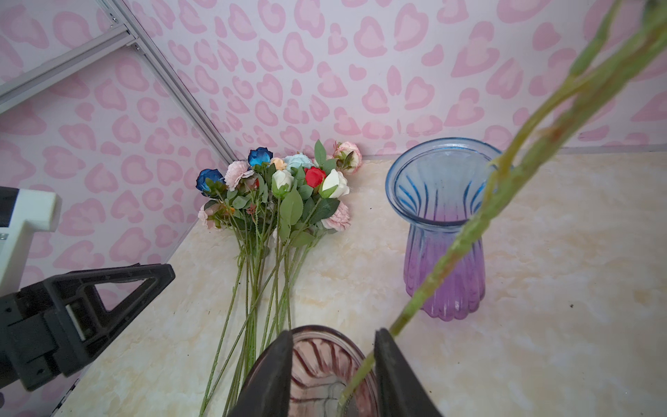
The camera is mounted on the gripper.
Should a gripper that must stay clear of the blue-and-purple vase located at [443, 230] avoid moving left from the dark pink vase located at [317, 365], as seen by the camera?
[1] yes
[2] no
[2]
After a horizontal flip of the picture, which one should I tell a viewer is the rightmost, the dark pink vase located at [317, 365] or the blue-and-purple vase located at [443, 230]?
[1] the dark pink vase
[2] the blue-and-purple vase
[1]
